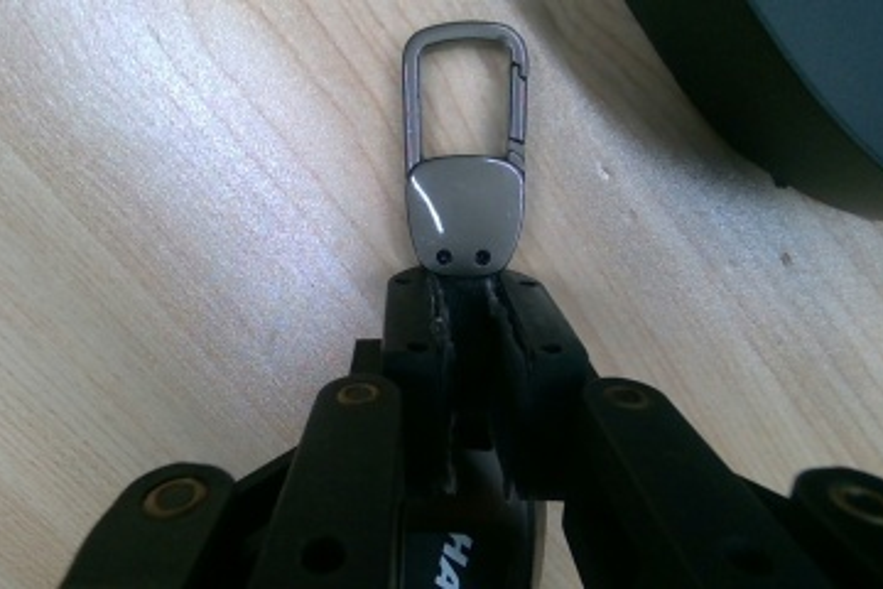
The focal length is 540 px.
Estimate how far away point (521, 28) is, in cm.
9.3
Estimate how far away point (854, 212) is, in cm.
9.4
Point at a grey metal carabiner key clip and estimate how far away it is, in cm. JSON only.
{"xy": [464, 190], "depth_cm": 7.8}
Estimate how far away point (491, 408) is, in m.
0.086
